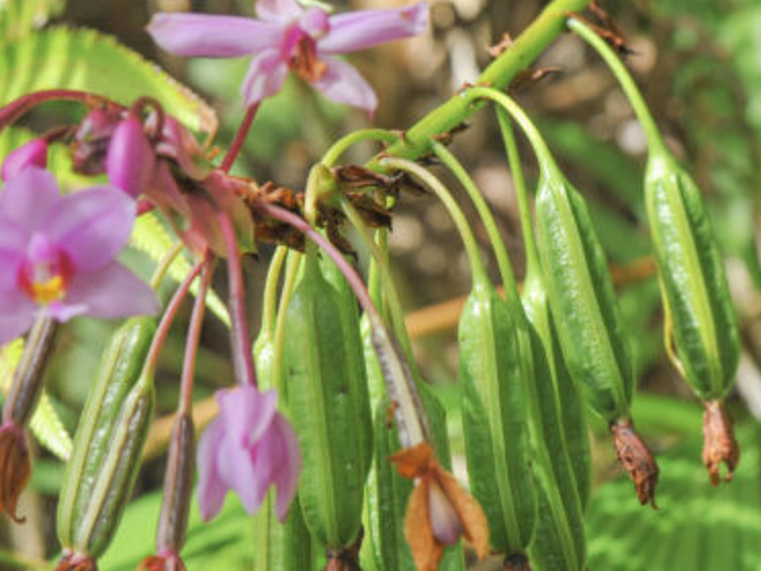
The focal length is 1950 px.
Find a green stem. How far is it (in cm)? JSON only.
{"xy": [483, 220], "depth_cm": 24.9}
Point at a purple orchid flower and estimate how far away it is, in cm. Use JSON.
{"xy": [291, 44], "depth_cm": 24.2}
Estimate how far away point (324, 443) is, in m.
0.239
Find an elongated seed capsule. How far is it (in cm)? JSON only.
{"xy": [694, 301], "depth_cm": 26.0}
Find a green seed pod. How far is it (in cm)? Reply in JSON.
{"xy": [328, 404], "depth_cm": 24.1}
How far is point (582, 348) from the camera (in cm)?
25.5
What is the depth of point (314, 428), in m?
0.240
